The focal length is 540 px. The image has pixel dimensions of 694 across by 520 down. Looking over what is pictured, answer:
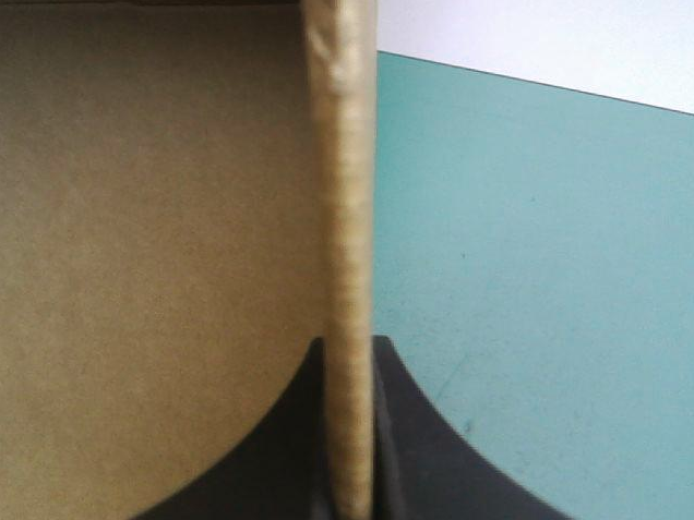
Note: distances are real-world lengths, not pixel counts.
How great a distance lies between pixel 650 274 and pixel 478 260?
0.142 metres

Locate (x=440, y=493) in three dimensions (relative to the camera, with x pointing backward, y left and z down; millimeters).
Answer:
(-66, -11, 28)

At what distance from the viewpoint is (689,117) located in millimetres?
527

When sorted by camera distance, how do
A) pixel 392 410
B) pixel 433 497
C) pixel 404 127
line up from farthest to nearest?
pixel 404 127
pixel 392 410
pixel 433 497

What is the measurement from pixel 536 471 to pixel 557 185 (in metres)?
0.253

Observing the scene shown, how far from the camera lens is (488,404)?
43.2 centimetres

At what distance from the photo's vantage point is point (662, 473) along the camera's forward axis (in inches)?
15.81

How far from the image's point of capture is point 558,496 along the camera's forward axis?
1.319 feet

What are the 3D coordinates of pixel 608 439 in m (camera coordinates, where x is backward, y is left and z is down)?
(-0.414, -0.195, 0.134)

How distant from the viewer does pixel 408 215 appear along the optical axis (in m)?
0.509

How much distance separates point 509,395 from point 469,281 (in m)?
0.099

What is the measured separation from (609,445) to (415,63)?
1.358ft

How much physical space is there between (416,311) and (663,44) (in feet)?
1.231

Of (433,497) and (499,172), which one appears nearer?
(433,497)

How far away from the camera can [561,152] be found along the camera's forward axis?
524 millimetres

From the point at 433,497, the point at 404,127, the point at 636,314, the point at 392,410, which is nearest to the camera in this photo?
the point at 433,497

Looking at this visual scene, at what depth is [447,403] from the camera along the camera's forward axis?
0.435 m

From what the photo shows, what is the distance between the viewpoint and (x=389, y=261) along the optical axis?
49.1 cm

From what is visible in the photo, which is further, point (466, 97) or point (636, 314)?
point (466, 97)

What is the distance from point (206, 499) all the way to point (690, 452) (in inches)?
17.67

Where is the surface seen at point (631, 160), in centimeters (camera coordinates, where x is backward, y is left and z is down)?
(-51.2, -26.9, -9.4)

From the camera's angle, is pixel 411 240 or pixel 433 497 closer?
pixel 433 497

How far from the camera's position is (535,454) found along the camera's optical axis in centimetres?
41.5
